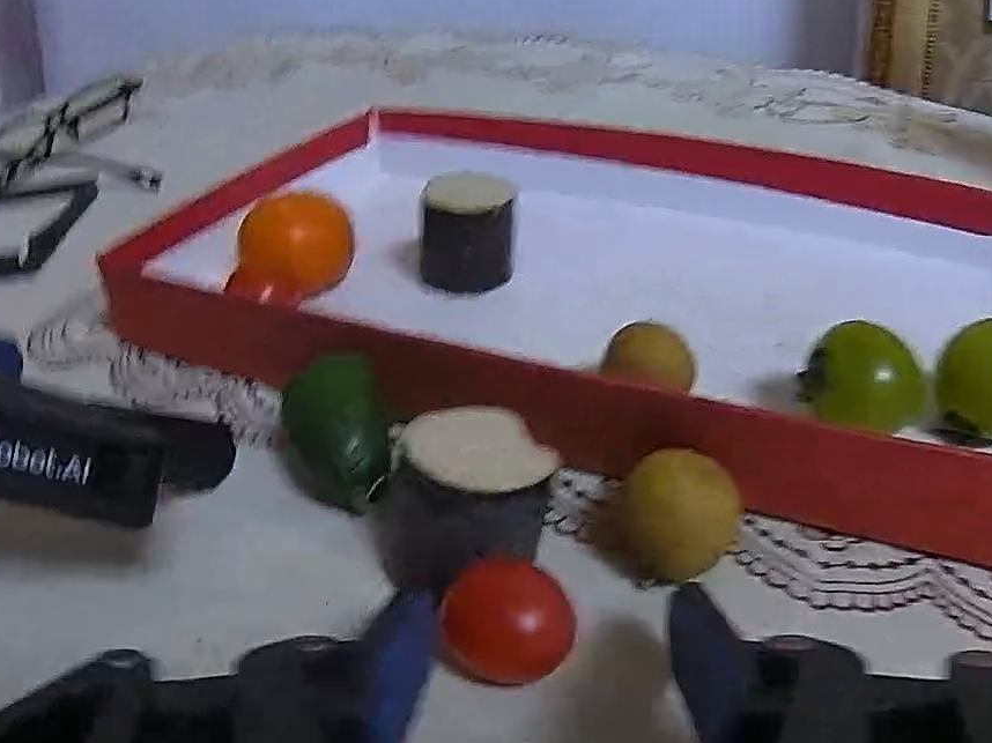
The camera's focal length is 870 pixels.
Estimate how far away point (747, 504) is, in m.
0.205
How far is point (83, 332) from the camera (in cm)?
28.4
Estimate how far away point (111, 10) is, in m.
1.078
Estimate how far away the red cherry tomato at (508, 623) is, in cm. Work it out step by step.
Real size ~ 2.5 cm
Edges: (508, 558), (508, 686)
Size in pixels = 686 - 558 = 128 px
Depth = focal length * real size / size in pixels = 870 * 2.5 / 128 = 17.0 cm
